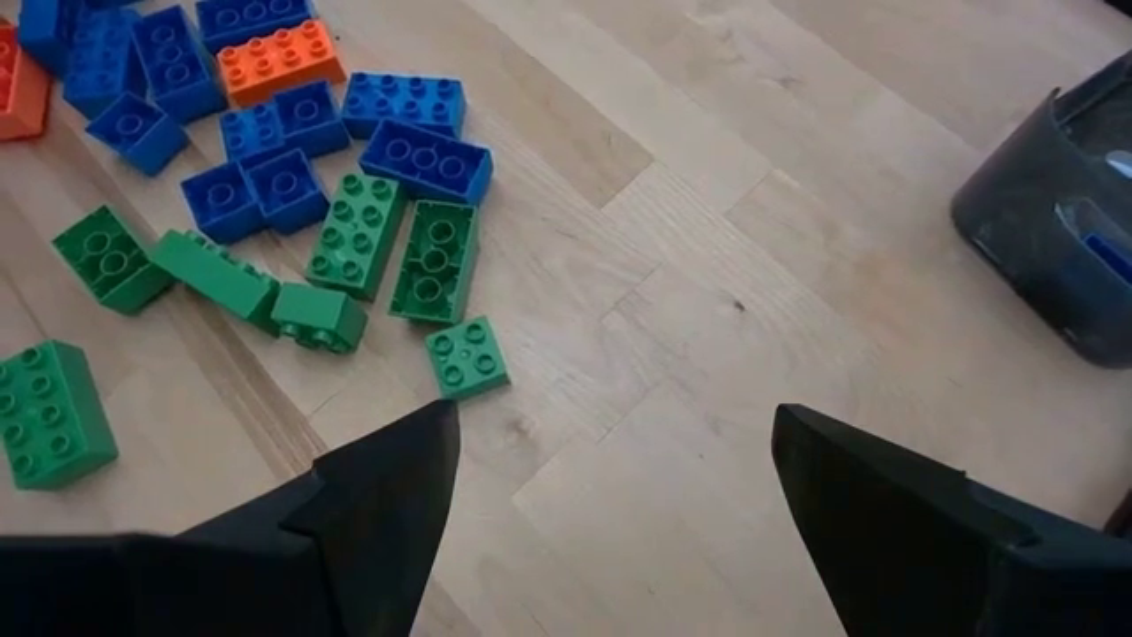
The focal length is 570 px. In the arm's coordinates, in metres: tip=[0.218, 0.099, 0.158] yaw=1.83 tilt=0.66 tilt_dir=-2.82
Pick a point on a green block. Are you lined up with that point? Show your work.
Green block: pixel (61, 445)
Spot straight below the gripper: (609, 467)
Gap right in the picture ≈ -0.250 m
Gap up in the picture ≈ 0.007 m
Picture right, in the arm's axes = (cos(yaw), sin(yaw)) = (cos(1.83), sin(1.83)) = (-0.256, 0.967)
Picture up, in the arm's axes = (-sin(yaw), cos(yaw)) = (-0.967, -0.256)
Move = gap right * picture right + gap up * picture up = -0.250 * (-0.256, 0.967) + 0.007 * (-0.967, -0.256) = (0.057, -0.244) m
New position = tip + move = (0.218, 0.099) + (0.057, -0.244) = (0.275, -0.145) m
Distance to move = sqrt(0.057^2 + (-0.244)^2) = 0.251 m
Lined up (within 0.02 m)? 0.251 >= 0.02, so no
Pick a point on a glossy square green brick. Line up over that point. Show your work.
Glossy square green brick: pixel (321, 317)
Spot straight below the gripper: (609, 467)
Gap right in the picture ≈ -0.134 m
Gap up in the picture ≈ 0.065 m
Picture right, in the arm's axes = (cos(yaw), sin(yaw)) = (cos(1.83), sin(1.83)) = (-0.256, 0.967)
Picture up, in the arm's axes = (-sin(yaw), cos(yaw)) = (-0.967, -0.256)
Move = gap right * picture right + gap up * picture up = -0.134 * (-0.256, 0.967) + 0.065 * (-0.967, -0.256) = (-0.029, -0.146) m
New position = tip + move = (0.218, 0.099) + (-0.029, -0.146) = (0.189, -0.047) m
Distance to move = sqrt((-0.029)^2 + (-0.146)^2) = 0.149 m
Lined up already (within 0.02 m)? 0.149 >= 0.02, so no
